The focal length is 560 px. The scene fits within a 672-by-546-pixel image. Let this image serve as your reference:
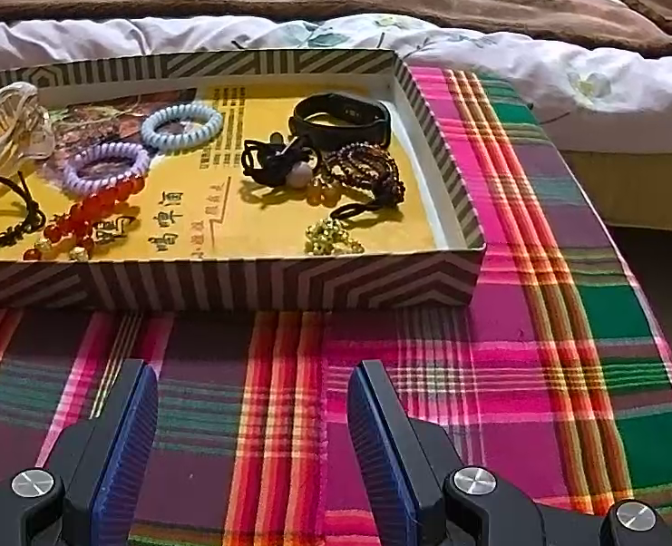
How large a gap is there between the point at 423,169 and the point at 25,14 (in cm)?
68.5

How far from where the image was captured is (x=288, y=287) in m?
0.237

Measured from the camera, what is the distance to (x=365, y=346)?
0.239m

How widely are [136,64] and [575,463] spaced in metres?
0.385

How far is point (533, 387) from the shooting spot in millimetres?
226

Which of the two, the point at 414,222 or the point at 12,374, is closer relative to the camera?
the point at 12,374

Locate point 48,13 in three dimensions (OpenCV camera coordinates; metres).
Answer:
(-0.409, -0.379, 0.670)

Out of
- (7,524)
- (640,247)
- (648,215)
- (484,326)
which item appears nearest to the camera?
(7,524)

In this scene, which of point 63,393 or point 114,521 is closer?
point 114,521

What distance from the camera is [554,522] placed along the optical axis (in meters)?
0.080

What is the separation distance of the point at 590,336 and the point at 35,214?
29.9cm

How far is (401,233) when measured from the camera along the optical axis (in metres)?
0.292

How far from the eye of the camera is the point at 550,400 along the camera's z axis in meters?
0.221

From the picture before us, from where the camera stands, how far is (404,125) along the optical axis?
0.375 metres

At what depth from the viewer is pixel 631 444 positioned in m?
0.204

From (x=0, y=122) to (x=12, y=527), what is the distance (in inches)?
13.32

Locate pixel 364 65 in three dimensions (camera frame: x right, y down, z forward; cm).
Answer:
(2.4, -15.4, 40.0)

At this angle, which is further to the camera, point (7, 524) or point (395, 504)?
point (395, 504)

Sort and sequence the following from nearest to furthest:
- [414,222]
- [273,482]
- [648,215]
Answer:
[273,482] < [414,222] < [648,215]

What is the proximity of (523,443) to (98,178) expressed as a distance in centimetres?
27.2

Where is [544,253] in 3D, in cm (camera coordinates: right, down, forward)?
(11.4, -0.9, 28.9)

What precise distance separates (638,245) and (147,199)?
1.083 meters

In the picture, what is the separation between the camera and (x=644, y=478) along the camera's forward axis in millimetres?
193
